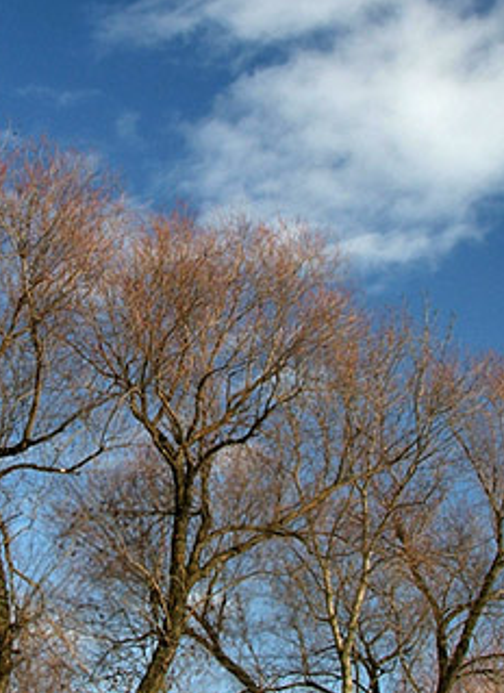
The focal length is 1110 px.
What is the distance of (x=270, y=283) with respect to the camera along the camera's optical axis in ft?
48.9

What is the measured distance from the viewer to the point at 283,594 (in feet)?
55.1

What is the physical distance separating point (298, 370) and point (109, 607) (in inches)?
161

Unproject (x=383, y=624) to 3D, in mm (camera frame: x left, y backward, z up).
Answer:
(-2073, -17491, -4390)

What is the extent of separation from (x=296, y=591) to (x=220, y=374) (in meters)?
4.12

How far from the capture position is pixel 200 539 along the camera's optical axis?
14.1 metres

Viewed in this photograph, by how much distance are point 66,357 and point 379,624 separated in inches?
280

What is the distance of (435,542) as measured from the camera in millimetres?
17487

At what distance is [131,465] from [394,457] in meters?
3.85

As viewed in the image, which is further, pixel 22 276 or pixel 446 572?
pixel 446 572

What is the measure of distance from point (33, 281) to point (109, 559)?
13.2 feet

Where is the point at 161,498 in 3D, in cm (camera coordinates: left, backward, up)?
(127, -1558, -214)

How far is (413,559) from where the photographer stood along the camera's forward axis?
16.2 m

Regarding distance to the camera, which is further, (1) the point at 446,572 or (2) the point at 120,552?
(1) the point at 446,572

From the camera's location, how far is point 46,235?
43.9 feet

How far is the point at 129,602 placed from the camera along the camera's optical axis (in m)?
14.7

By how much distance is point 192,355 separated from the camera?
14378 mm

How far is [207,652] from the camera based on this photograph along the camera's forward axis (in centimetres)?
1616

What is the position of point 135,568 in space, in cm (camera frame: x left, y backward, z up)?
(150, -1421, -286)

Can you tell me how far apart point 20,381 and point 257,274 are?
11.6ft
